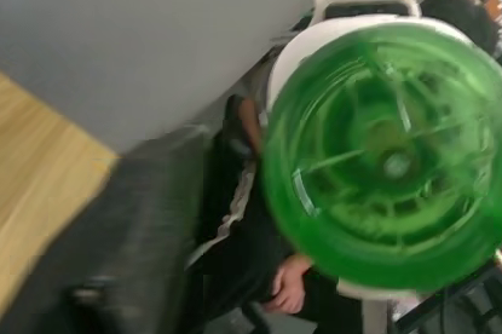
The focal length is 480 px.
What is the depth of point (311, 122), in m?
0.094
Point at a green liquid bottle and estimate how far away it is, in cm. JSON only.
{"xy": [396, 154], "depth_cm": 9.2}
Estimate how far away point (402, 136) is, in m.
0.092
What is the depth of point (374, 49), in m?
0.094
